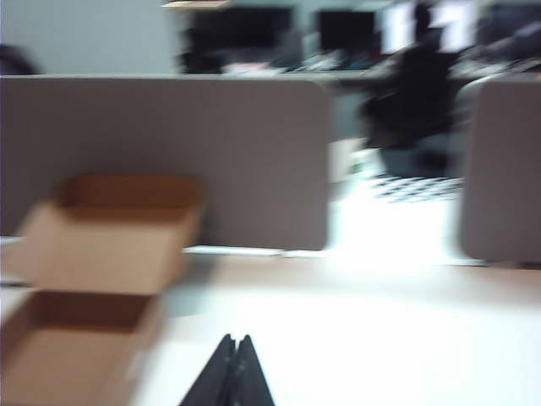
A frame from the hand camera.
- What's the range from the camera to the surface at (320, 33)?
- approximately 3.451 meters
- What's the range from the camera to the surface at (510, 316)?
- approximately 0.586 meters
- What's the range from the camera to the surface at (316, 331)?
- approximately 0.567 meters
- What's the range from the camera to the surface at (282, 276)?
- approximately 0.690 meters
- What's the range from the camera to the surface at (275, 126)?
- approximately 0.619 meters
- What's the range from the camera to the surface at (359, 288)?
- approximately 0.655 meters
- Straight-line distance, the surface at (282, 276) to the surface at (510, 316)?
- approximately 0.361 meters
